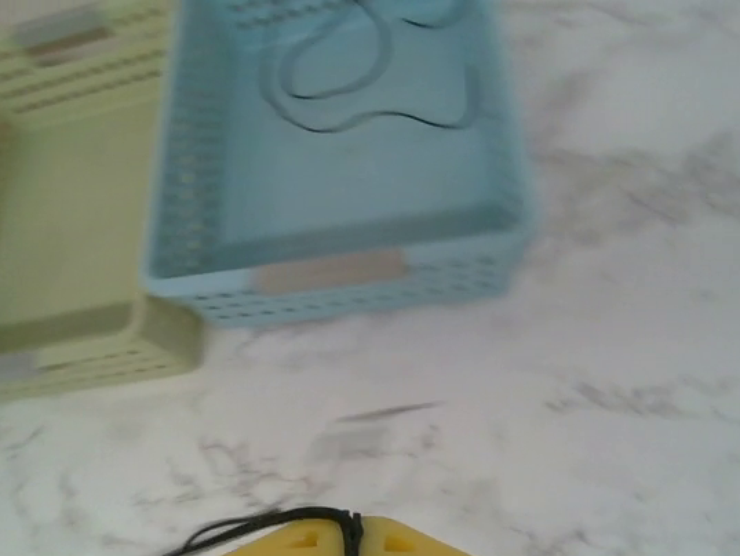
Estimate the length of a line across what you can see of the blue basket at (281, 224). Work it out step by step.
True size: about 21.2 cm
Edges: (157, 162), (525, 162)
Apparent size = 525 - 157 = 368 px
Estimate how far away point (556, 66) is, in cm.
39.1
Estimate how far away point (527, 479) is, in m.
0.29
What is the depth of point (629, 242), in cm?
32.9
